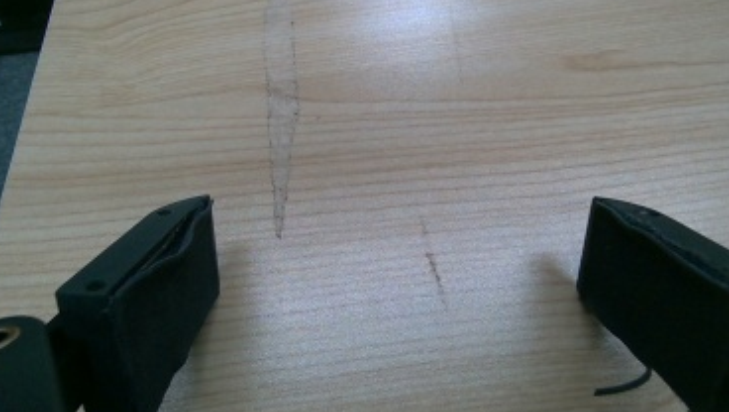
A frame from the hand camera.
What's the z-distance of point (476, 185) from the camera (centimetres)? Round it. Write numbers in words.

eleven centimetres

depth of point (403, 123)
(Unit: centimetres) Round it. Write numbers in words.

twelve centimetres

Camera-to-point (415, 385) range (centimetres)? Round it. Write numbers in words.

nine centimetres

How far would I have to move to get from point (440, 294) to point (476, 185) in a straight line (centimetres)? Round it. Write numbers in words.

three centimetres

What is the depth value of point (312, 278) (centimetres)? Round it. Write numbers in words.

ten centimetres

